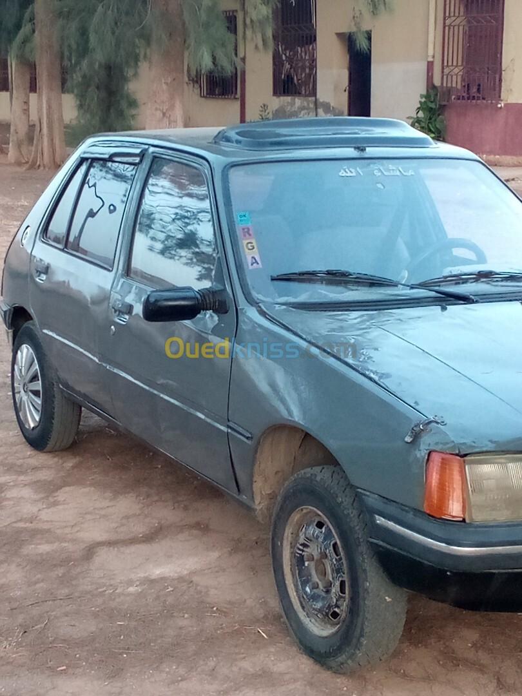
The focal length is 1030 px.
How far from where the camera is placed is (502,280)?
13.5 ft

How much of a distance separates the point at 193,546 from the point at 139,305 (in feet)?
3.55

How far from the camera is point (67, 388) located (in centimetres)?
520

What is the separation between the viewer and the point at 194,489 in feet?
16.8

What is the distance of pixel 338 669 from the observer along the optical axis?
3.36 metres

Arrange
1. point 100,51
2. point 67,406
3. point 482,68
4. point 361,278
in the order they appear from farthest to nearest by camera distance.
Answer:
point 482,68
point 100,51
point 67,406
point 361,278

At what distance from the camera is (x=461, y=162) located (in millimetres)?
4590

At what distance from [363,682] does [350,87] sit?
781 inches

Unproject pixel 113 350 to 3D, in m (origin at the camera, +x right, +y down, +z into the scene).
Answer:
(-0.65, 0.01, 4.55)

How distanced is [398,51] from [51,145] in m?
7.17

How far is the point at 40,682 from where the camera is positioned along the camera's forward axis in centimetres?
342

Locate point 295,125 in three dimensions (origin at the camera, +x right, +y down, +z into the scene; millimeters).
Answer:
(154, -993, 4586)

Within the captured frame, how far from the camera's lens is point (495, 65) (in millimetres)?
18312

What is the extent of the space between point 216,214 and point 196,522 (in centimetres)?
152

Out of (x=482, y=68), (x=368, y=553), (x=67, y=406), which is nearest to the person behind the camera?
(x=368, y=553)

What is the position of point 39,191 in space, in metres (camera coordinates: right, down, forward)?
(-3.82, -2.70, 17.72)

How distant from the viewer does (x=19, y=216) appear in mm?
15047

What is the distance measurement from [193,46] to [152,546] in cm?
1131

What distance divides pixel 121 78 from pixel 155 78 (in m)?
4.18

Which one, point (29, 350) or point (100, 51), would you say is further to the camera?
point (100, 51)

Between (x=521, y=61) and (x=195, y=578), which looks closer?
(x=195, y=578)

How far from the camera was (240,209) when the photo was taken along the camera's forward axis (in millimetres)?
4023

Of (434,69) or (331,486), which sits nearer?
(331,486)
